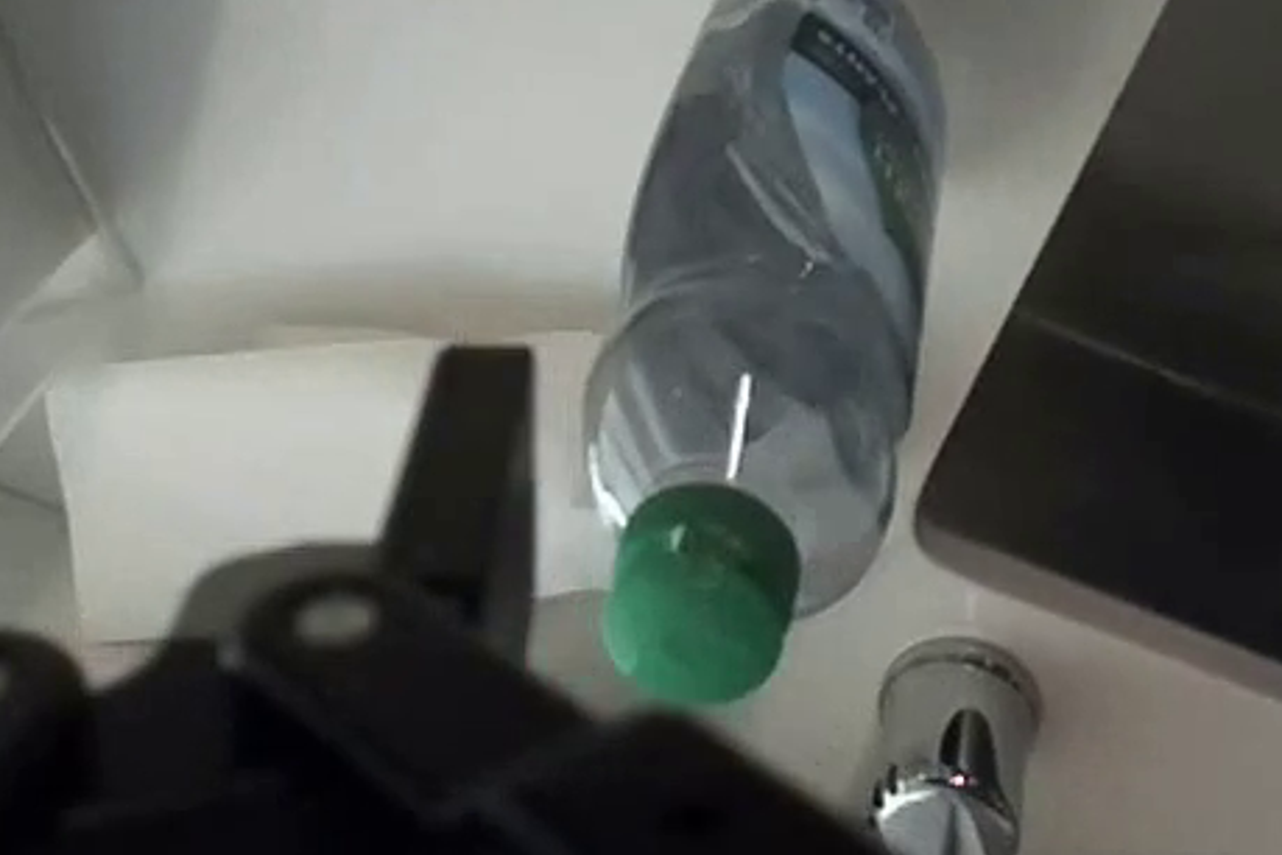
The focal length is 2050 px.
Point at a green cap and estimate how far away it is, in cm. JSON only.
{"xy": [699, 602], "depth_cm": 31.0}
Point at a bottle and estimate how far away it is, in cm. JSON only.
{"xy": [749, 392], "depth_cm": 34.6}
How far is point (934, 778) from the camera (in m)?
0.549
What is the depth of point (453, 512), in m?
0.130
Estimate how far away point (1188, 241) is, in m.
0.713
